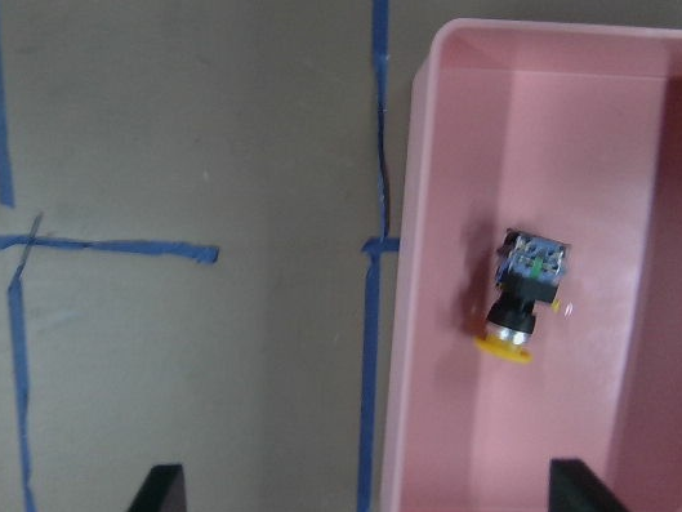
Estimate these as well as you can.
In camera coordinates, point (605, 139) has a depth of 15.2 in.
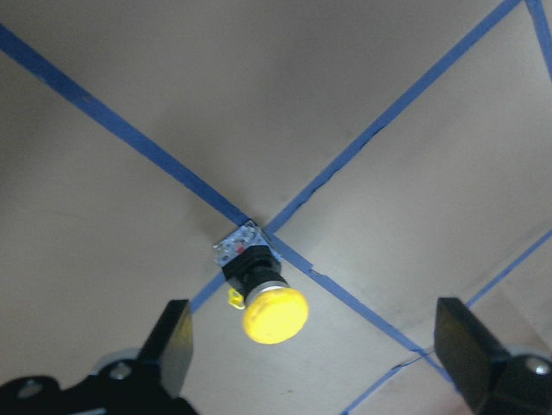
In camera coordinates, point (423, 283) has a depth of 14.2 in.
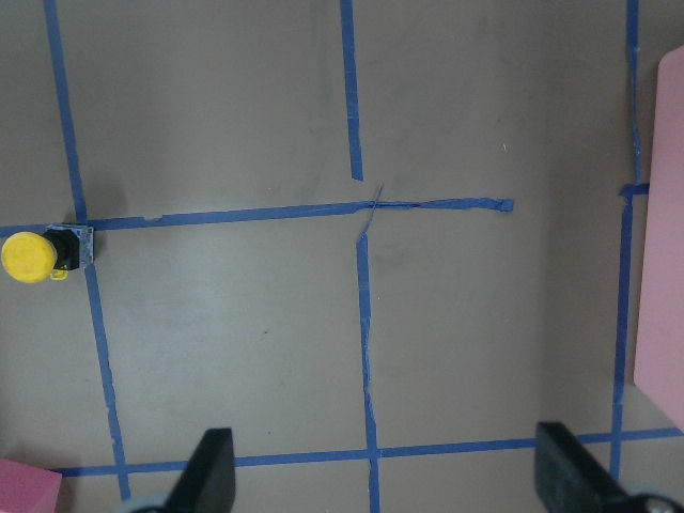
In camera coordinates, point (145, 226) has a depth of 17.1 in.
